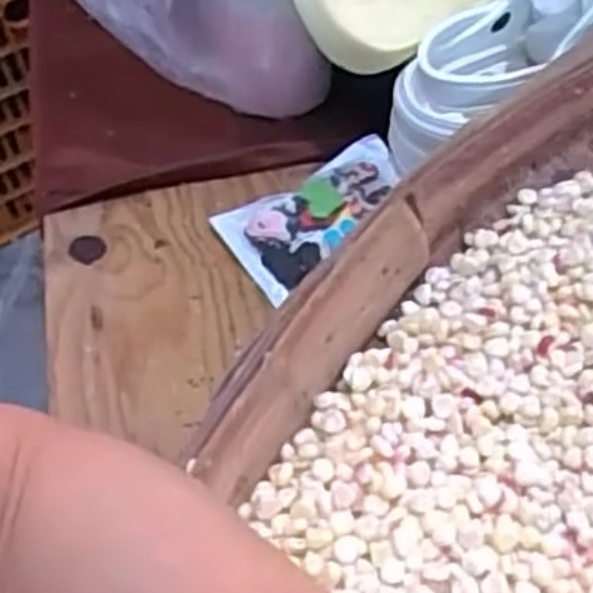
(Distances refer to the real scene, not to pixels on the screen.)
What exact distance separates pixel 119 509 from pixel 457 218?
24.1 centimetres

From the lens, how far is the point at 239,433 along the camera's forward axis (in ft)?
1.19

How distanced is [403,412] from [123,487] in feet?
0.48

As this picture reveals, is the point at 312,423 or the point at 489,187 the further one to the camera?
the point at 489,187

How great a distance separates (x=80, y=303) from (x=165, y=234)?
6.1 cm

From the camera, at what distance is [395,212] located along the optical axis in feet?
1.35

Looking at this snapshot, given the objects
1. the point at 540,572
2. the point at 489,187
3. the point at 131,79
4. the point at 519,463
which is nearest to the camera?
the point at 540,572

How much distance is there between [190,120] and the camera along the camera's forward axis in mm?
592

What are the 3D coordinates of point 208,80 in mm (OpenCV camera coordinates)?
(-53, -133, 560)

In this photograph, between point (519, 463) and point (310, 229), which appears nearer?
point (519, 463)

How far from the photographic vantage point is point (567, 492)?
0.36 metres

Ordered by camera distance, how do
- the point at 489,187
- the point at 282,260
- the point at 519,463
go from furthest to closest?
the point at 282,260
the point at 489,187
the point at 519,463

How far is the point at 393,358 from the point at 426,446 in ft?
0.16

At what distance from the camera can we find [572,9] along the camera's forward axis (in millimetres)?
493

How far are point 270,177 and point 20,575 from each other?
330 millimetres

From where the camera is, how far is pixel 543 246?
0.43 metres

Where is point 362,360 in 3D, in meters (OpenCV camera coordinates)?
(0.030, 0.029, 0.409)

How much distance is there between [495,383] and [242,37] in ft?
0.81

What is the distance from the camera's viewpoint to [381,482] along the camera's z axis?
36.4 cm

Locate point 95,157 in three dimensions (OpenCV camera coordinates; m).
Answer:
(-0.121, -0.086, 0.571)

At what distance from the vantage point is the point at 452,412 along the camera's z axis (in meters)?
0.39

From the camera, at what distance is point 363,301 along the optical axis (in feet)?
1.34

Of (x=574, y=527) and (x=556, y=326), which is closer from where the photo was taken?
(x=574, y=527)
